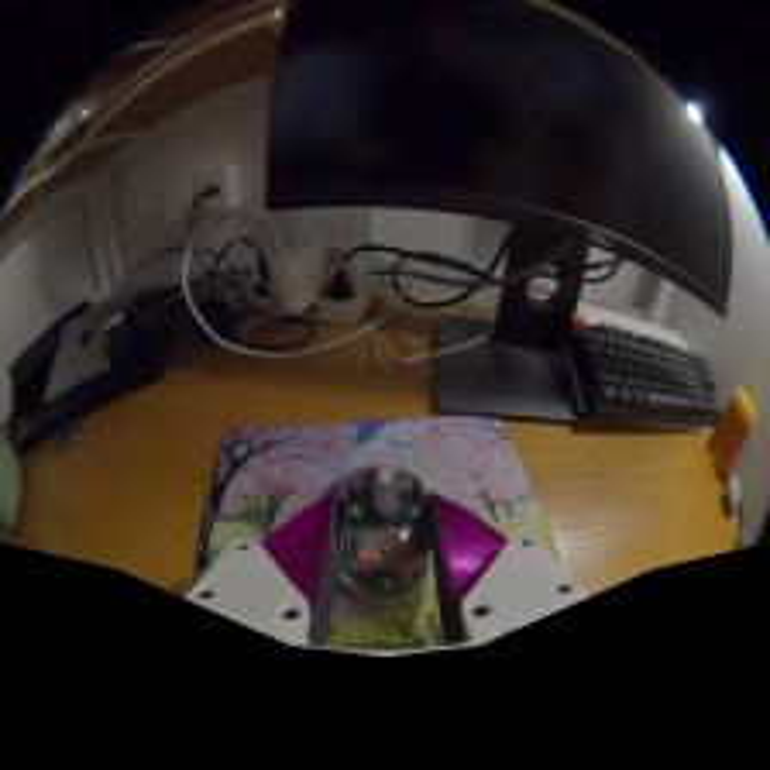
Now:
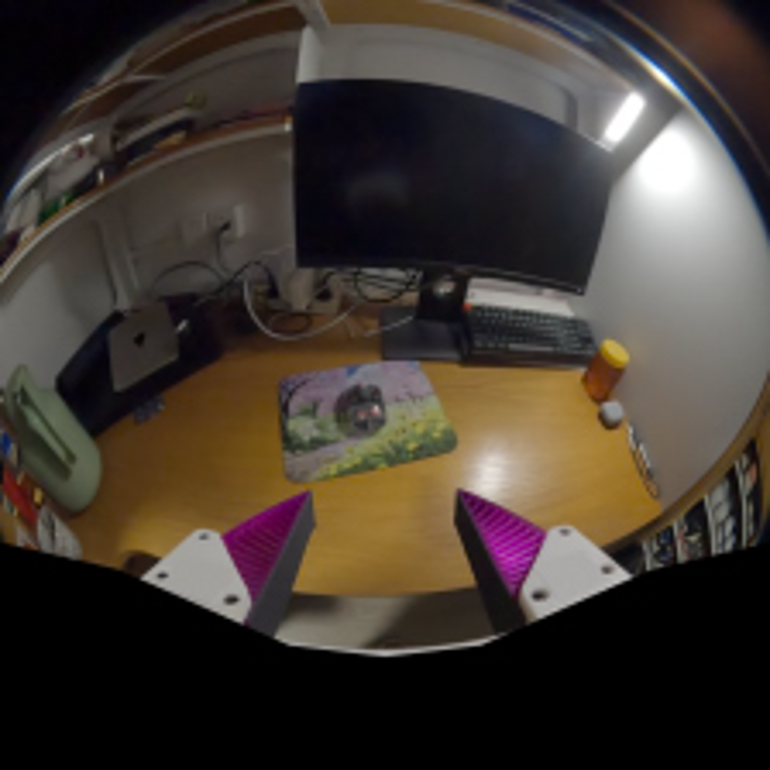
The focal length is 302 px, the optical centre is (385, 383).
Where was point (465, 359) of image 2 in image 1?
[580, 418]
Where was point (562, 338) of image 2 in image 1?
[692, 384]
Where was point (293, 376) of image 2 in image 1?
[253, 429]
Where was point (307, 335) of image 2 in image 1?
[299, 353]
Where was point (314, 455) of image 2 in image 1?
hidden
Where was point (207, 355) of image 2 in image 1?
[143, 371]
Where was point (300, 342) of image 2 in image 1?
[286, 364]
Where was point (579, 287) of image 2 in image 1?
[721, 305]
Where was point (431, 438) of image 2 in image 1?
hidden
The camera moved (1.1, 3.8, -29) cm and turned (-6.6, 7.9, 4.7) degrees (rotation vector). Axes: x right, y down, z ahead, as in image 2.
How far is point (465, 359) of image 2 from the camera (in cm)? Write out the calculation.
In image 1: (580, 418)
Lens distortion: too large to triangulate
Depth by eye ≈ 58.4 cm
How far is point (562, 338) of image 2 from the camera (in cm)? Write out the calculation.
In image 1: (692, 384)
Lens distortion: too large to triangulate
Depth by eye ≈ 59.5 cm
